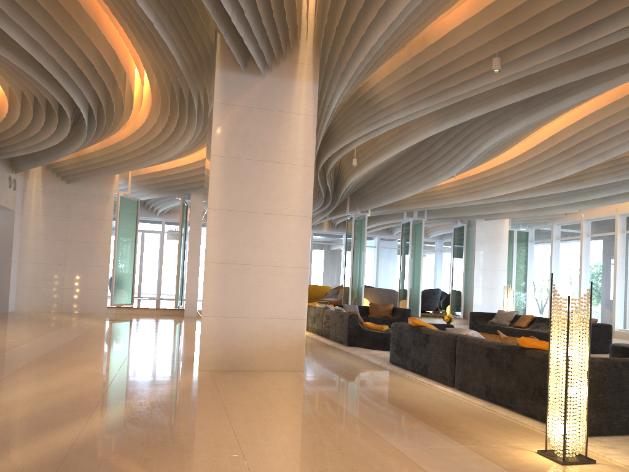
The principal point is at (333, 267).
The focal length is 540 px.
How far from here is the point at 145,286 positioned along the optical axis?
22.5 meters

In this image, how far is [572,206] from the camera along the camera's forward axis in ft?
49.4

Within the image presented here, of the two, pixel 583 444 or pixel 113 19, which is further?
pixel 113 19

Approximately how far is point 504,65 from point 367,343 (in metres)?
4.90

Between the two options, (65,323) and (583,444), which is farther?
(65,323)

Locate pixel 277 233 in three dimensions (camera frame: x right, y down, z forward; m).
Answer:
(-0.67, -0.41, 6.55)

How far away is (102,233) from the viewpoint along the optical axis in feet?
49.8

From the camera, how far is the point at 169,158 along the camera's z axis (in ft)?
39.3

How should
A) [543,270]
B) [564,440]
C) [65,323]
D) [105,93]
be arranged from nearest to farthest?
[564,440], [105,93], [65,323], [543,270]

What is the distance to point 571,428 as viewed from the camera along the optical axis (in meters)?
3.44

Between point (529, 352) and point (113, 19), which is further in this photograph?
point (113, 19)

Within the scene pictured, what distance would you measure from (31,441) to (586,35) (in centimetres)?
576

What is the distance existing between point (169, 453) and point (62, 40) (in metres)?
5.31

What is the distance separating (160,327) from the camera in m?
11.6

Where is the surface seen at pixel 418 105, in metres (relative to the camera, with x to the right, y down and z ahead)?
(1.16, -2.22, 7.46)

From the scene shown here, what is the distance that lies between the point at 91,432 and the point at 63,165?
12360 mm

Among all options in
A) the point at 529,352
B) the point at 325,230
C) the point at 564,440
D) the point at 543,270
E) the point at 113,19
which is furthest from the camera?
the point at 325,230

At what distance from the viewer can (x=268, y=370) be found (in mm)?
6482

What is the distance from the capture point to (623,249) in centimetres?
1548

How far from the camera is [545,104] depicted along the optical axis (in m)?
7.33

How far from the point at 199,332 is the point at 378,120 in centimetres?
423

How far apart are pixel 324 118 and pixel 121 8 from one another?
12.3ft

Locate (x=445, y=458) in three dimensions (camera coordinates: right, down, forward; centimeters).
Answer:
(70, 119, 340)
